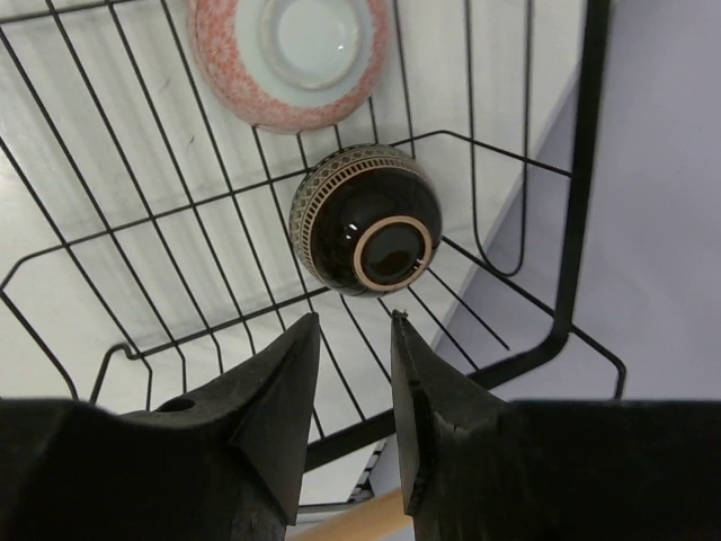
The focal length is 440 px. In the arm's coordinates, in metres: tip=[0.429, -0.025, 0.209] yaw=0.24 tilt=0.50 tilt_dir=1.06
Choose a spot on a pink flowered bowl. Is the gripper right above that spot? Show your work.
Pink flowered bowl: pixel (291, 64)
Where the gripper would land: (269, 166)
Gap right in the picture ≈ 0.008 m
Gap up in the picture ≈ 0.070 m
Picture right, in the arm's axes = (cos(yaw), sin(yaw)) = (cos(0.24), sin(0.24)) = (0.971, 0.238)
Picture up, in the arm's axes = (-sin(yaw), cos(yaw)) = (-0.238, 0.971)
Move = gap right · picture right + gap up · picture up = 0.008 · (0.971, 0.238) + 0.070 · (-0.238, 0.971) = (-0.009, 0.070) m
Target = tip + move = (0.429, -0.025) + (-0.009, 0.070) = (0.420, 0.045) m
Distance to move = √((-0.009)² + 0.070²) = 0.071 m
Lined up (within 0.02 m)? 0.071 ≥ 0.02, so no
